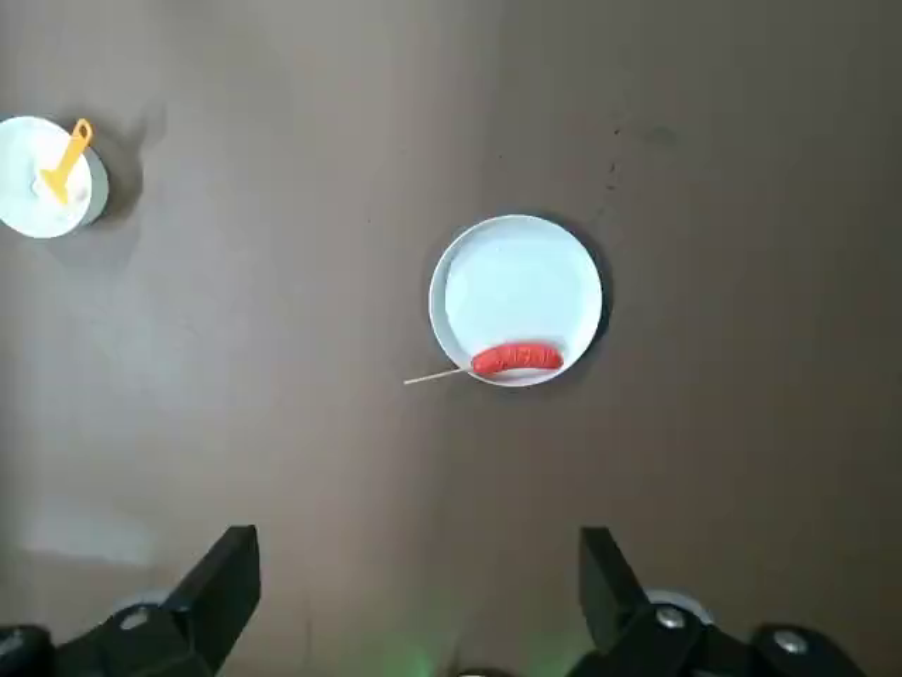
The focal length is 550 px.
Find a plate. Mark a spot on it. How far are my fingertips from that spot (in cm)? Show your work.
Where the fingertips would meet: at (422, 532), depth ≈ 15.6 cm
Plate: at (517, 289), depth ≈ 59.2 cm
Forward = object depth - fingertip depth = 59.2 - 15.6 = 43.6 cm
Right of the fingertips ≈ 7.9 cm
Down from the fingertips ≈ -11.0 cm
Distance = √(forward² + right² + down²) = √(43.6² + 7.9² + (-11.0)²) = 45.7 cm
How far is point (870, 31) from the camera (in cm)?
52.9
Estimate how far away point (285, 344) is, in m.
0.62
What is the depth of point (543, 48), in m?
0.55
